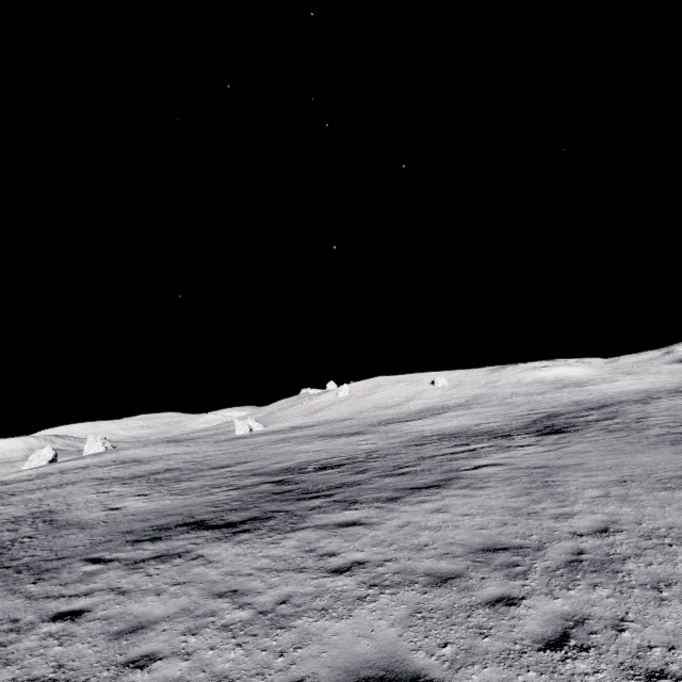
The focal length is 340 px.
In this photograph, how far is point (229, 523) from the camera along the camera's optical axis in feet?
39.6

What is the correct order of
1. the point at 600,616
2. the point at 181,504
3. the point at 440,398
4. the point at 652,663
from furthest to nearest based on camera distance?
the point at 440,398 > the point at 181,504 > the point at 600,616 > the point at 652,663

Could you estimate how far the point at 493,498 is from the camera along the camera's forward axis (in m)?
10.6

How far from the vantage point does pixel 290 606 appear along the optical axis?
6.27m

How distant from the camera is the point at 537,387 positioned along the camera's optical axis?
61156 mm

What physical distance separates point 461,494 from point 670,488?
217 inches

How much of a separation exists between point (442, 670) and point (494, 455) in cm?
1435

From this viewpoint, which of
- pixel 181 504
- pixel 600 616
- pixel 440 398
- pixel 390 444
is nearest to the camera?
pixel 600 616

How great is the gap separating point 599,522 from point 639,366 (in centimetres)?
9464

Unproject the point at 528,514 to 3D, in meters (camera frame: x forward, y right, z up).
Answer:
(8.98, 4.93, -4.56)

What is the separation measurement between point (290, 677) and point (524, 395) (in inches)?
2255

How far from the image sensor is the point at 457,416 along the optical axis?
41594 millimetres

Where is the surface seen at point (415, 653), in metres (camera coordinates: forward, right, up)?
(4.68, 1.02, -4.29)

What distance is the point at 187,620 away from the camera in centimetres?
629

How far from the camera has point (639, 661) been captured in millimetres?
4047

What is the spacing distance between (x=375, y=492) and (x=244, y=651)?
867 centimetres

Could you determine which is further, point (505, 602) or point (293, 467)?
point (293, 467)

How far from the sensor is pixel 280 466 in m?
24.2

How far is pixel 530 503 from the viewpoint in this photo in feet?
31.9

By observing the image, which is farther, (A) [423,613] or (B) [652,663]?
(A) [423,613]

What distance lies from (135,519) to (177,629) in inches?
422

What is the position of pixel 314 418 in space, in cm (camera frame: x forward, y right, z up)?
(7056, -540, -1599)

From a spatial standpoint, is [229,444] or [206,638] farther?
[229,444]
